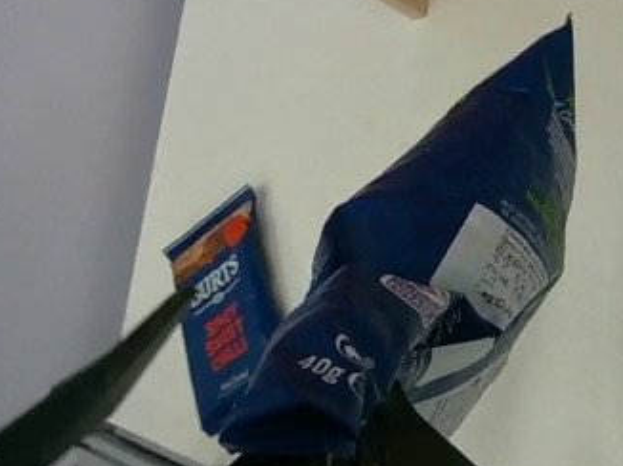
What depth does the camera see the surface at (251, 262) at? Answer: 26.1 inches
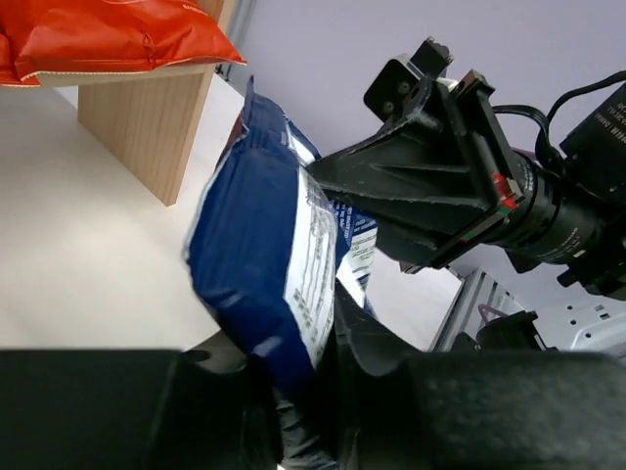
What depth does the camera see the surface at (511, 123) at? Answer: 25.1 inches
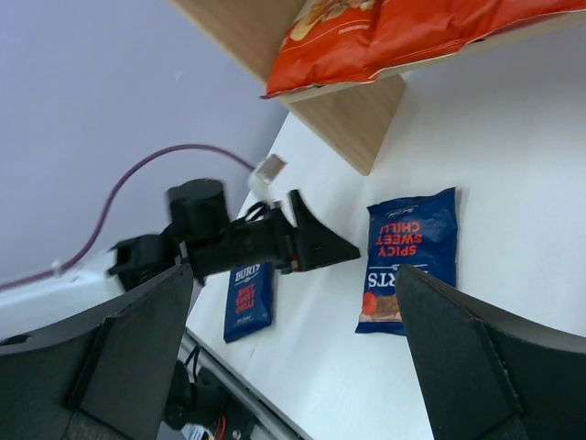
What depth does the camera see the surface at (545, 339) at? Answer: 2.7 inches
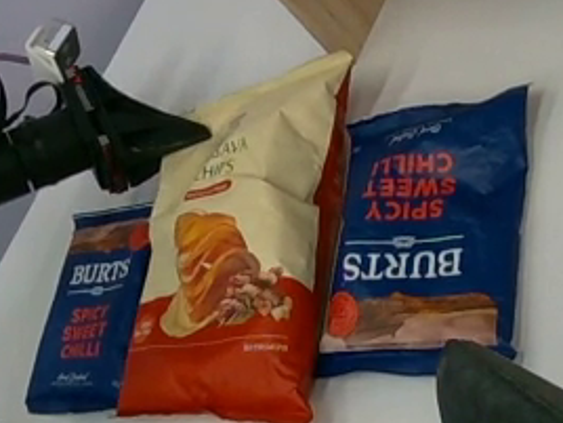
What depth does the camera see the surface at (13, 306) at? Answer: 32.9 inches
